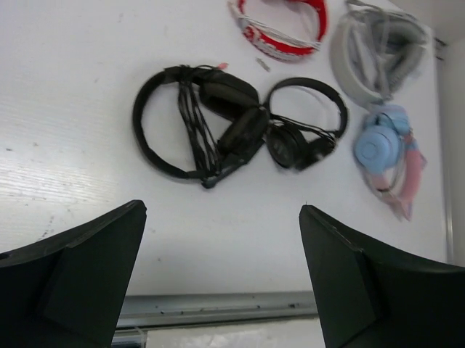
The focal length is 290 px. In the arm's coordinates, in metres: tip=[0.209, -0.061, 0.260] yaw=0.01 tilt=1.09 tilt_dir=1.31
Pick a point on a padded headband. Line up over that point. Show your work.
Padded headband: pixel (312, 83)
Going straight down, the gripper lands at: (138, 213)
Error right in the picture ≈ 0.283 m
Error up in the picture ≈ 0.234 m
Picture right, in the arm's axes = (cos(yaw), sin(yaw)) = (cos(0.01), sin(0.01)) = (1.000, 0.010)
Picture up, in the arm's axes = (-sin(yaw), cos(yaw)) = (-0.010, 1.000)
Move = error right × picture right + error up × picture up = 0.283 × (1.000, 0.010) + 0.234 × (-0.010, 1.000) = (0.281, 0.237) m
New position = tip + move = (0.209, -0.061) + (0.281, 0.237) = (0.490, 0.176) m
Length of the move = √(0.281² + 0.237²) = 0.368 m
Lined up before the move (within 0.02 m)? 0.368 ≥ 0.02, so no
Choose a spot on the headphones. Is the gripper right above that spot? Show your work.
Headphones: pixel (289, 148)
Going straight down, the gripper lands at: (138, 213)
Error right in the picture ≈ 0.202 m
Error up in the picture ≈ 0.097 m
Picture right, in the arm's axes = (cos(yaw), sin(yaw)) = (cos(0.01), sin(0.01)) = (1.000, 0.010)
Picture up, in the arm's axes = (-sin(yaw), cos(yaw)) = (-0.010, 1.000)
Move = error right × picture right + error up × picture up = 0.202 × (1.000, 0.010) + 0.097 × (-0.010, 1.000) = (0.201, 0.099) m
New position = tip + move = (0.209, -0.061) + (0.201, 0.099) = (0.410, 0.038) m
Length of the move = √(0.201² + 0.099²) = 0.224 m
Lined up (within 0.02 m)? 0.224 ≥ 0.02, so no
